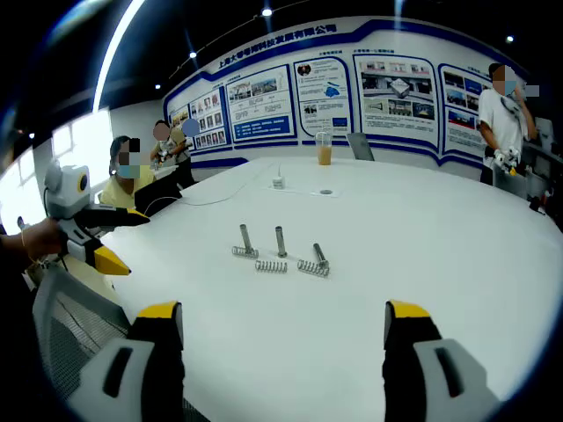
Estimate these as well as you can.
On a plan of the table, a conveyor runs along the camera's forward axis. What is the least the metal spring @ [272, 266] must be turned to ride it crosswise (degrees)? 11 deg.
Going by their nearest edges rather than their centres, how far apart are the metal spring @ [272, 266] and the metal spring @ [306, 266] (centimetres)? 1.7 cm.
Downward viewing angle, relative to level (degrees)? 26 deg.
